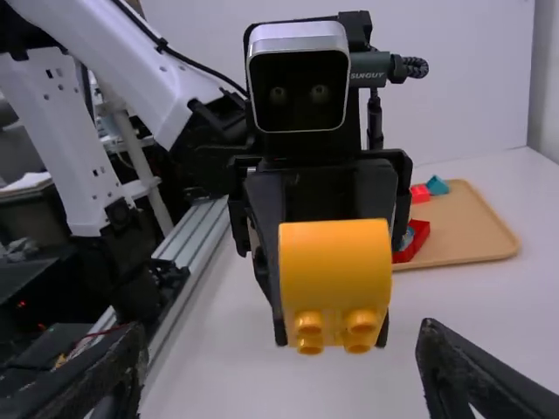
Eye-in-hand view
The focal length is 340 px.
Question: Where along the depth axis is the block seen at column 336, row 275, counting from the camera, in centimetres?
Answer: 9.5 cm

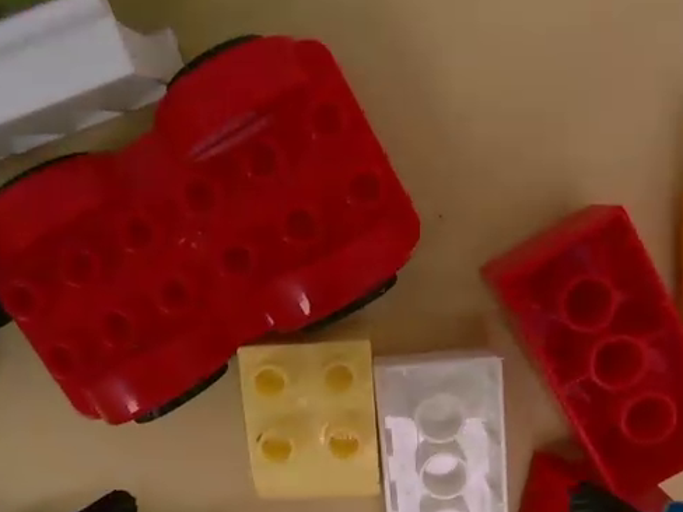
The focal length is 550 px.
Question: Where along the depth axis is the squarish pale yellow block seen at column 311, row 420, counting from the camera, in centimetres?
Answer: 13.3 cm

